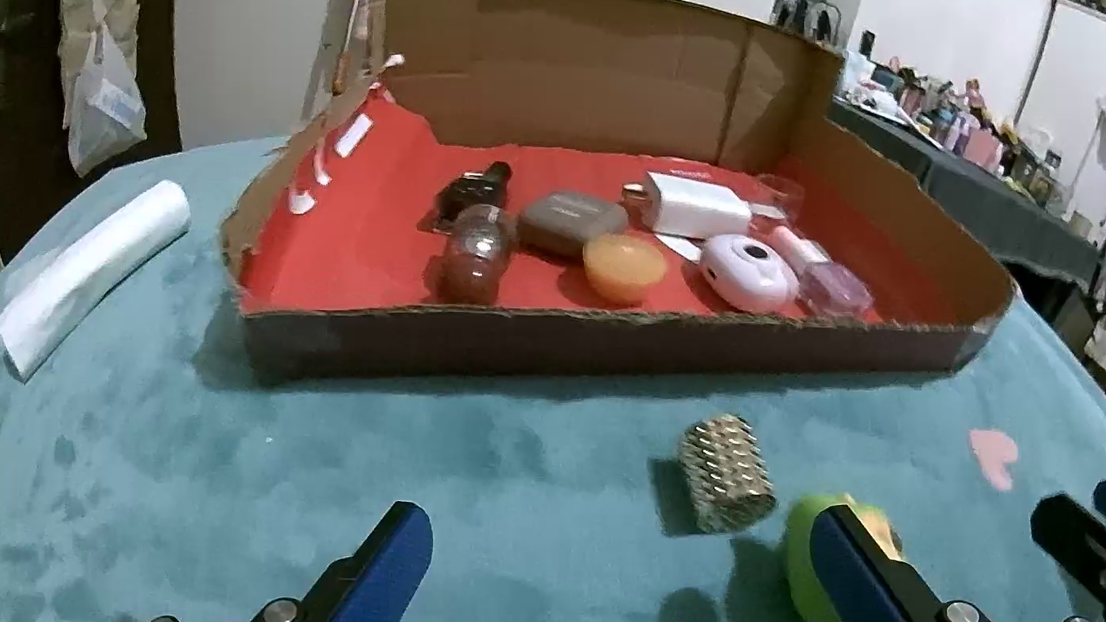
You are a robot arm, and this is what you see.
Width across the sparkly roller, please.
0.024 meters
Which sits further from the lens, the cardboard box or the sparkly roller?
the cardboard box
